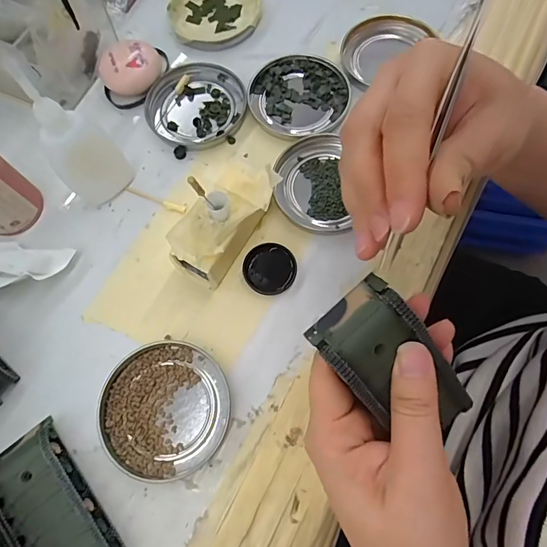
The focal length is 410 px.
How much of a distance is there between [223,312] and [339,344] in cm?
11.5

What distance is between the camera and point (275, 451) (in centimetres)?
24.9

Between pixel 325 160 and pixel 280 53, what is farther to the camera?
pixel 280 53

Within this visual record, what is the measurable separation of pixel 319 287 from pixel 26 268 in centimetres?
19.9

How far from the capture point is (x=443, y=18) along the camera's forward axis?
360 millimetres

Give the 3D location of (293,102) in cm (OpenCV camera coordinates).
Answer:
(1.6, -13.7, 33.1)

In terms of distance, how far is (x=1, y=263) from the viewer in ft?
0.901

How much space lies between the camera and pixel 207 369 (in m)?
0.267

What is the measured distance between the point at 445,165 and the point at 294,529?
20.6 cm

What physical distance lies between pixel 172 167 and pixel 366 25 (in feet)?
0.671

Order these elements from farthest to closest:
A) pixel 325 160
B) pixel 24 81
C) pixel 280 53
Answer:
pixel 280 53 > pixel 325 160 > pixel 24 81

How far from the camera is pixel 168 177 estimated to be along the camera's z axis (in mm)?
314

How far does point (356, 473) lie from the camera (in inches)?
7.13

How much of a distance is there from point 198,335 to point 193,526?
11.0cm

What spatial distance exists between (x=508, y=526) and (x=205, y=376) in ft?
0.589

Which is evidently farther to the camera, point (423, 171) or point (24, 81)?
point (24, 81)

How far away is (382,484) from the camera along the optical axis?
0.178 meters

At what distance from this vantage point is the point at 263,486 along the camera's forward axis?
243mm

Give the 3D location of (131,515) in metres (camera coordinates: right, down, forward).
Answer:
(-0.082, 0.140, 0.241)

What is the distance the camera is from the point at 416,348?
18.8 centimetres

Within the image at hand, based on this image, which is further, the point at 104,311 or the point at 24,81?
the point at 104,311

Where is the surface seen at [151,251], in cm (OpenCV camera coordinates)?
(-8.7, -1.5, 29.4)

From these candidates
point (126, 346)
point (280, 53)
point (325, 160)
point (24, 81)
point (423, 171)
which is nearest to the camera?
point (423, 171)
